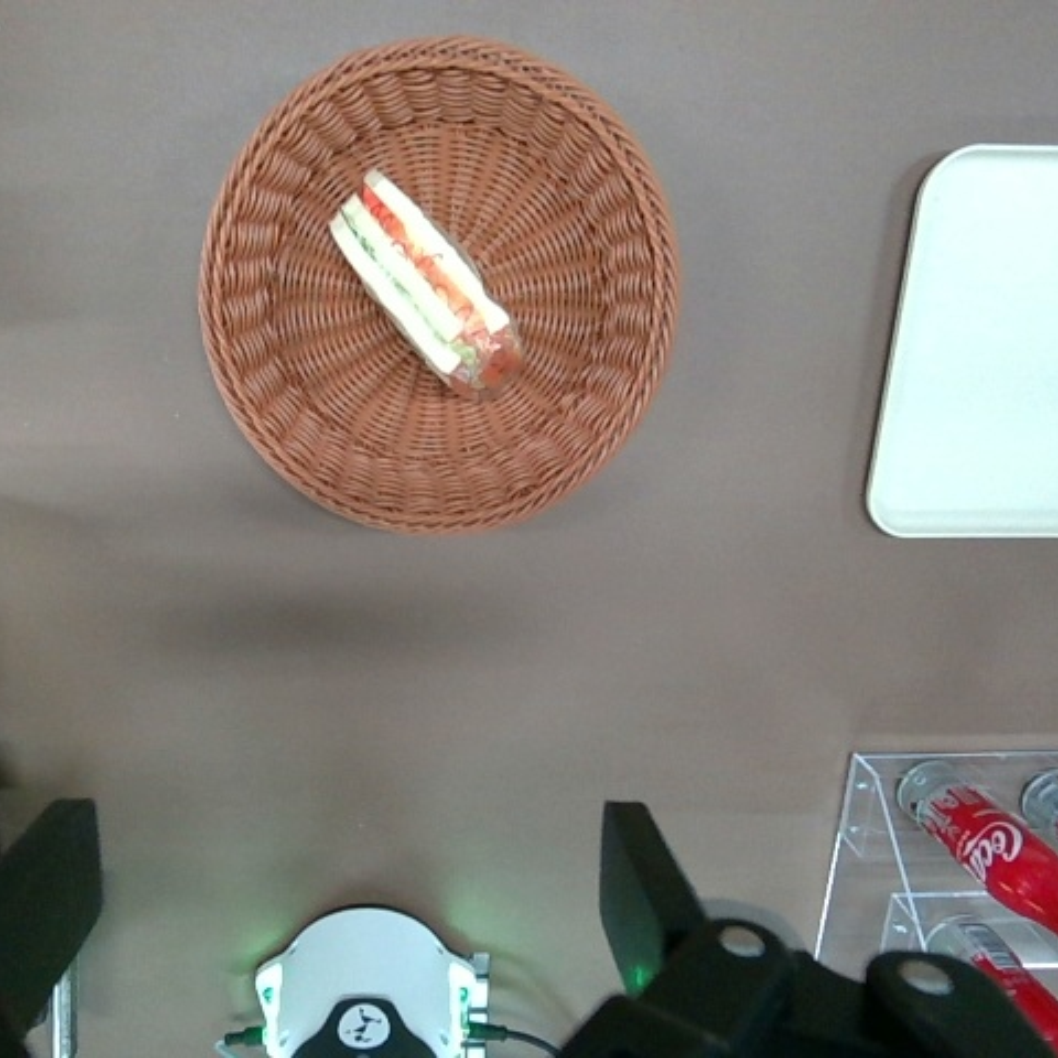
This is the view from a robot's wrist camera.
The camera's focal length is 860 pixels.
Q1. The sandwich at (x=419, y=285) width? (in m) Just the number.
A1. 0.052

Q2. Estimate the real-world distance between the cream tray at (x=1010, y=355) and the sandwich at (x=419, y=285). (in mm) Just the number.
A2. 435

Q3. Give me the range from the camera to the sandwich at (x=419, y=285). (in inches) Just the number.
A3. 18.7

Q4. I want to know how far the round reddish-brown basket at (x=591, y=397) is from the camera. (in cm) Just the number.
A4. 56.7

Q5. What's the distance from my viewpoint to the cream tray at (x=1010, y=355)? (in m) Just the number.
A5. 0.599

